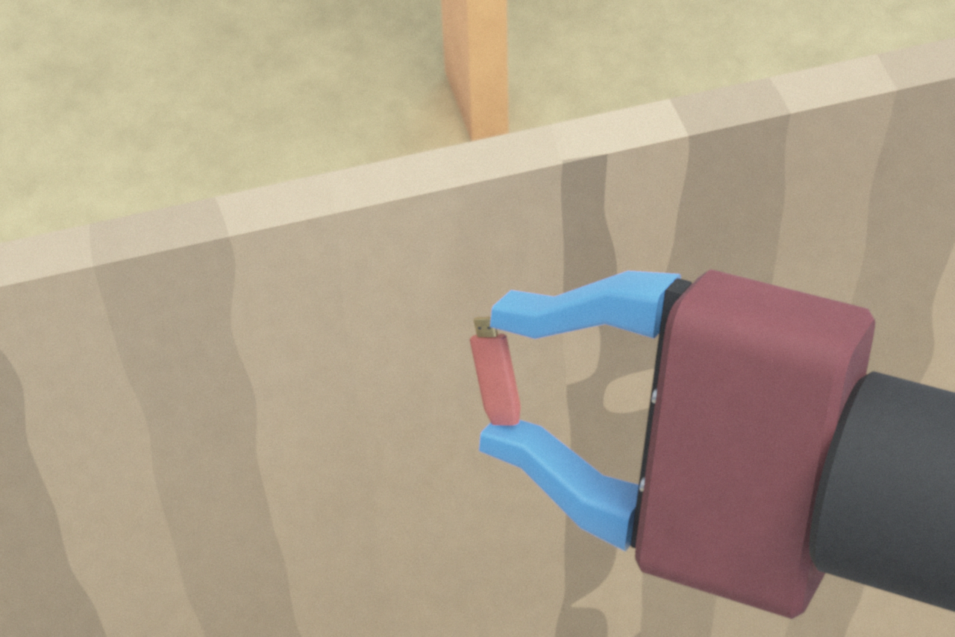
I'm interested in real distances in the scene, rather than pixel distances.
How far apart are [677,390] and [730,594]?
7.5 cm

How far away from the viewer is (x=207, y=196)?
6.685 feet

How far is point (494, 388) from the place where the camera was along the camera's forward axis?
658 mm

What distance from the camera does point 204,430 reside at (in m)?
0.740

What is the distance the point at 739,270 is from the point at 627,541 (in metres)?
0.153

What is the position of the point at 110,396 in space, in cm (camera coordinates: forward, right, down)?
(70.8, -14.0, 3.0)

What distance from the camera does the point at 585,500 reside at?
65.0cm

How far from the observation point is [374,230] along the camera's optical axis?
0.676m

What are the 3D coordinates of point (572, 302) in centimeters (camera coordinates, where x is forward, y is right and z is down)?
(62.4, 3.2, -0.5)

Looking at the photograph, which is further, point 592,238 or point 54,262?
point 592,238

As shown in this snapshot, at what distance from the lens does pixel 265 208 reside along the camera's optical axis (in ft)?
2.183

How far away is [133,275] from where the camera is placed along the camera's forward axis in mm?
660

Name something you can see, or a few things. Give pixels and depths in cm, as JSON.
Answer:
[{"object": "plug", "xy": [495, 374], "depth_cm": 65.5}]

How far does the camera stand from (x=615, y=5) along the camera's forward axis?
87.04 inches

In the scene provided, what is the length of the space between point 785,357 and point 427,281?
17.0cm

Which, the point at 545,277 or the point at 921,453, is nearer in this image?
the point at 921,453

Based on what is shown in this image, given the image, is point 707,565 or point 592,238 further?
point 592,238

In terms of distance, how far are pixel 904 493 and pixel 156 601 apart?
0.380 m
